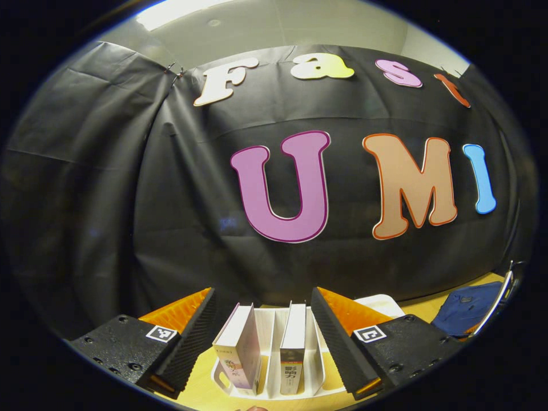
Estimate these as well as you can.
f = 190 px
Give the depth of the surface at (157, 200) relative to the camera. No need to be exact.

From the lens, the surface at (157, 200) is about 0.50 meters away.

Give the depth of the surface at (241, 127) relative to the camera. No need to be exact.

From the lens, the surface at (241, 127) is about 0.53 meters away.

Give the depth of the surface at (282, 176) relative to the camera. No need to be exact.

From the lens, the surface at (282, 176) is about 0.48 meters away.

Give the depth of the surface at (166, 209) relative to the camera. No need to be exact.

From the lens, the surface at (166, 209) is about 0.52 meters away.

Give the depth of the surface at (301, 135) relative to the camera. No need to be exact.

From the lens, the surface at (301, 135) is about 0.39 meters away.

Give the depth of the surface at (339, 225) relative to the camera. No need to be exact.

From the lens, the surface at (339, 225) is about 0.45 meters away.

